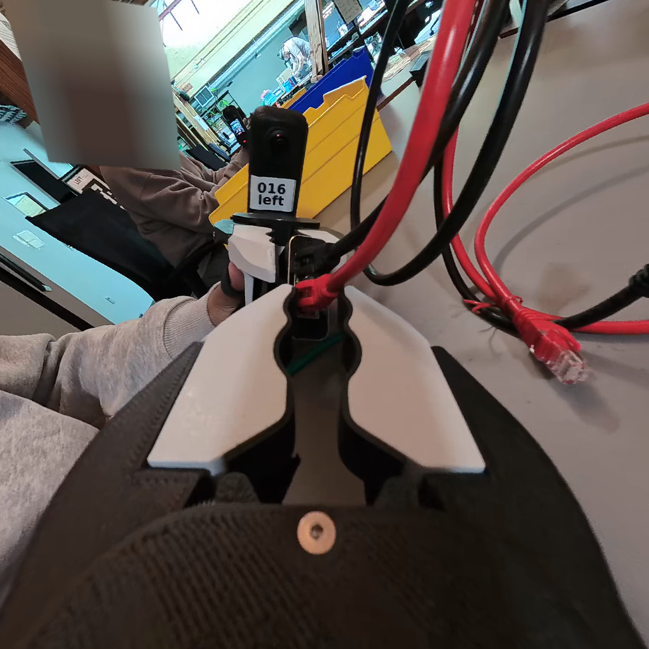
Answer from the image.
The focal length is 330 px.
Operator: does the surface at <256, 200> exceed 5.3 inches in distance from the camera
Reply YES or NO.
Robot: YES
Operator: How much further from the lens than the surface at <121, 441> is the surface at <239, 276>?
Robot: 6.8 inches
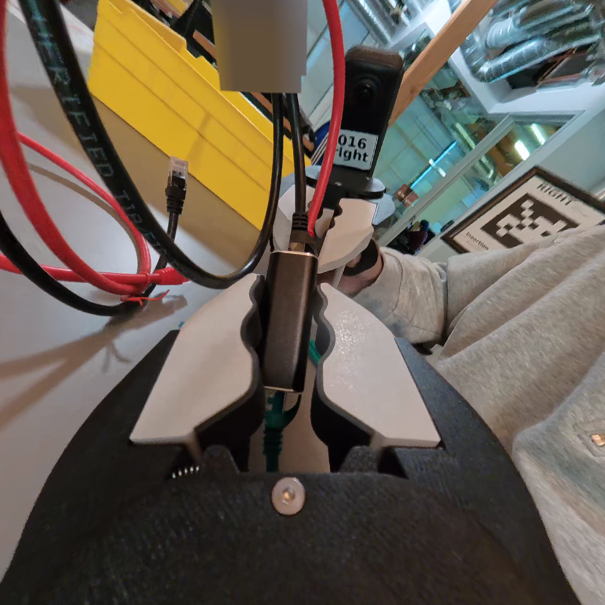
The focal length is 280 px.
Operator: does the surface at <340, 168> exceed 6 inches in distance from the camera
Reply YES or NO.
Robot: YES
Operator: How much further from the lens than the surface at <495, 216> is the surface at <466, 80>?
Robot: 104.0 inches
